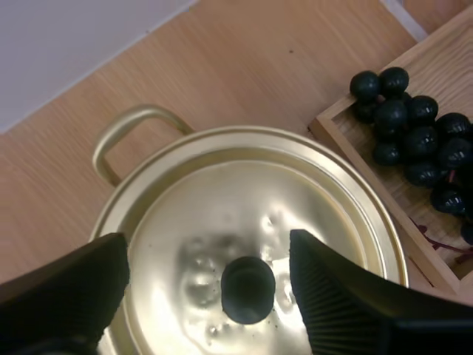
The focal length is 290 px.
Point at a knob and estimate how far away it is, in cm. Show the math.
Location: (247, 289)
Edges: (248, 256), (248, 324)
Size in the image = 324 - 256 = 68 px
Real size ~ 2.8 cm
Depth = focal length * real size / size in the image = 290 * 2.8 / 68 = 11.9 cm
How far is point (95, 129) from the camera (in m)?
0.236
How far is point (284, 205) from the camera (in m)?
0.157
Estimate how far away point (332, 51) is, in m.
0.247
